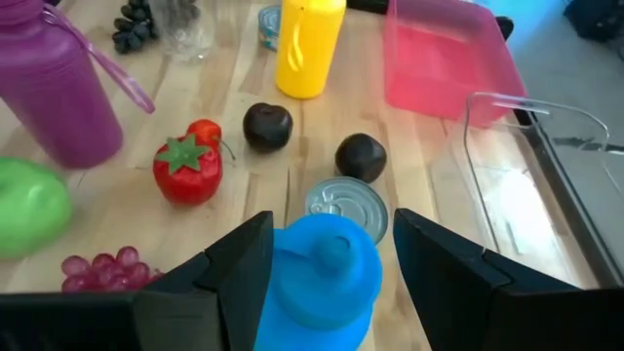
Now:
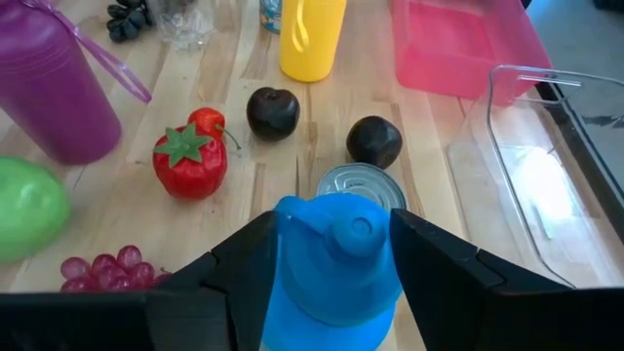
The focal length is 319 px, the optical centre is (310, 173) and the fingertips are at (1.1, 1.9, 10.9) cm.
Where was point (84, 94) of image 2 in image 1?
[92, 103]
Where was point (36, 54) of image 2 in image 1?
[52, 66]
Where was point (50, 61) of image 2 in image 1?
[64, 73]
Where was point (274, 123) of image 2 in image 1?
[268, 136]
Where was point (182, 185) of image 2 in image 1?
[180, 192]
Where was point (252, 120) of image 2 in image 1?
[247, 133]
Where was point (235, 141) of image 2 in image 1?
[231, 152]
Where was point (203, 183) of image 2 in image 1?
[200, 190]
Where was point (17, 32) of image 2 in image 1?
[36, 46]
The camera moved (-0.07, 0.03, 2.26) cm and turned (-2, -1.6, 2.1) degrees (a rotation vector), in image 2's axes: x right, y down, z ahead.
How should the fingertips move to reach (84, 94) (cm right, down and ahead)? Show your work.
Match in image 1: (92, 103)
Lens distortion: small
Corrected for the turn = (92, 103) rotated by (2, 1.6, -2.1) degrees = (101, 100)
Disparity in x = 101 - 84 = 17 px
Pixels from centre = 101 - 310 = -209 px
Depth = (focal length · move right - pixels from centre · move ahead) / disparity = (319 · (-0.07) - (-209) · 2.26) / 17 = (-22.33 - (-472.34)) / 17 = 450.01 / 17 = 26.5 cm
Right of the camera ≈ -19.1 cm
Down from the camera ≈ -6.7 cm
From the fingertips = (right, down, depth) - fingertips = (-19.1, -6.7, 26.5) - (1.1, 1.9, 10.9) = (-20.2, -8.6, 15.6) cm
Would the fingertips close on that exact spot? no
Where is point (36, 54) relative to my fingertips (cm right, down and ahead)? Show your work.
Match in image 1: (52, 66)
Lens distortion: small
Corrected for the turn = (52, 66) rotated by (2, 1.6, -2.1) degrees = (60, 65)
Disparity in x = 60 - 36 = 24 px
Pixels from centre = 60 - 310 = -250 px
Depth = (focal length · move right - pixels from centre · move ahead) / disparity = (319 · (-0.07) - (-250) · 2.26) / 24 = (-22.33 - (-565)) / 24 = 542.67 / 24 = 22.6 cm
Right of the camera ≈ -19.7 cm
Down from the camera ≈ -8.6 cm
From the fingertips = (right, down, depth) - fingertips = (-19.7, -8.6, 22.6) - (1.1, 1.9, 10.9) = (-20.8, -10.5, 11.7) cm
Would the fingertips close on that exact spot? no
